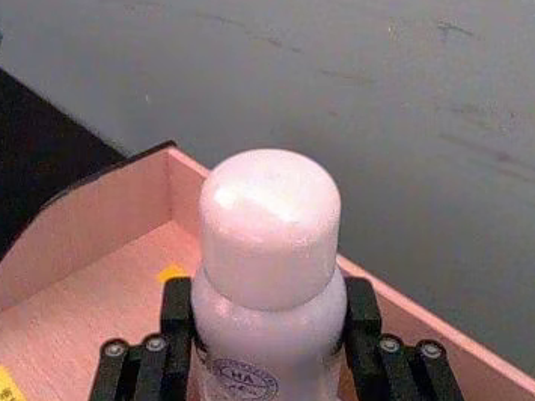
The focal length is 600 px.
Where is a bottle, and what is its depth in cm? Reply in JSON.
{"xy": [269, 300], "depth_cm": 13.6}
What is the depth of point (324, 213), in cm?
13.3
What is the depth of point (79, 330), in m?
0.305
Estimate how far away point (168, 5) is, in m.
0.465
